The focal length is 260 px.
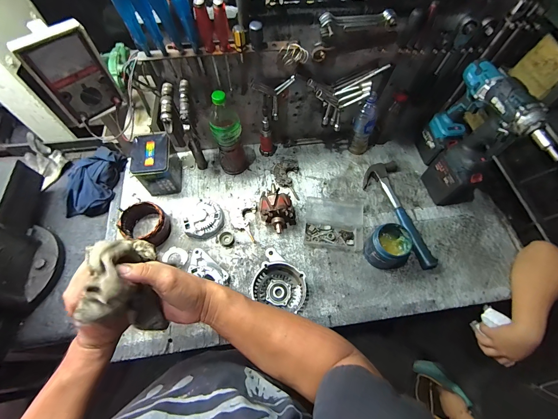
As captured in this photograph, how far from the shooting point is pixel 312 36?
0.594 meters

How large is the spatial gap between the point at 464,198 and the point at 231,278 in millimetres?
729

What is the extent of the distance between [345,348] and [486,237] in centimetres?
64.5

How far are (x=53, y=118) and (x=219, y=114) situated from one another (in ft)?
2.320

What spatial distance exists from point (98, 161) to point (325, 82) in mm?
691

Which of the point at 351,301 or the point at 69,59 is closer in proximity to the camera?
the point at 69,59

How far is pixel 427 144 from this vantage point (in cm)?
83.6

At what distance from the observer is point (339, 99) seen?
2.201 ft

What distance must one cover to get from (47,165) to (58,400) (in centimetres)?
80.3

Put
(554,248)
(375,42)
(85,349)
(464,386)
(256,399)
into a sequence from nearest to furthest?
(256,399) < (85,349) < (375,42) < (554,248) < (464,386)

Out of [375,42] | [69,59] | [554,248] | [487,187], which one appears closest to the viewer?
[69,59]

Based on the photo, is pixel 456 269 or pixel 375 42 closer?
pixel 375 42

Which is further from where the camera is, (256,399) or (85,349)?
(85,349)

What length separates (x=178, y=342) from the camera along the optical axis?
2.041ft

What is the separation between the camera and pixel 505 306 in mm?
678

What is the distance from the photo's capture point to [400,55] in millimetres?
629

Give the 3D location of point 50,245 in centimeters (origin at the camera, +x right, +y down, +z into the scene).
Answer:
(-62.4, 9.9, 72.2)

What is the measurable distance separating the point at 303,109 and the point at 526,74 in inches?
51.79

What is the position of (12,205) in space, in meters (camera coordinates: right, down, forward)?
(-0.673, -0.011, 0.667)

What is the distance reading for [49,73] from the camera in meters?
0.501

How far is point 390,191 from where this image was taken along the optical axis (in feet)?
2.617

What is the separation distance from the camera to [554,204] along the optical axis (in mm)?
1347

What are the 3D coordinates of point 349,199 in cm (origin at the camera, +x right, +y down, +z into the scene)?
(21.4, -2.9, 80.0)
